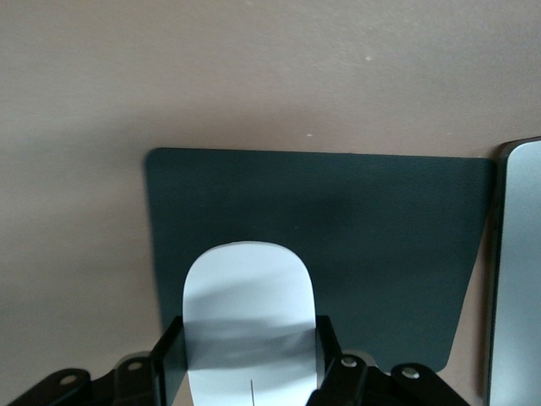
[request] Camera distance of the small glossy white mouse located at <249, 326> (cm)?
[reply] Around 14.3 cm.
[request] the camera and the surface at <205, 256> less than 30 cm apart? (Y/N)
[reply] Y.
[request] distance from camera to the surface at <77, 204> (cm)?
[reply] Around 19.8 cm.
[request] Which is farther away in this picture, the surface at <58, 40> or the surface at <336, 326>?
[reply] The surface at <336, 326>.
